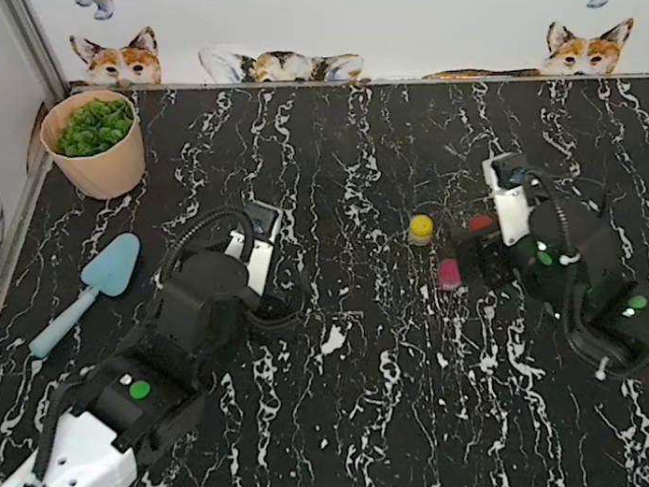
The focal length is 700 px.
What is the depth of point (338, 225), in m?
1.055
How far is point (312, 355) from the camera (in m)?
0.921
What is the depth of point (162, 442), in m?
0.549
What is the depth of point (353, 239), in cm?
103.5
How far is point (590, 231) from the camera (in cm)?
61.3
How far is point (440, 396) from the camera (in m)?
0.884
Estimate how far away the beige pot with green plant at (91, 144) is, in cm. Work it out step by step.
Opposite edges: (91, 90), (91, 199)
Real size: about 16.7 cm
Apparent size = 199 - 90 = 109 px
Distance from the camera = focal length * real size / apparent size = 700 * 16.7 / 109 = 107.2 cm
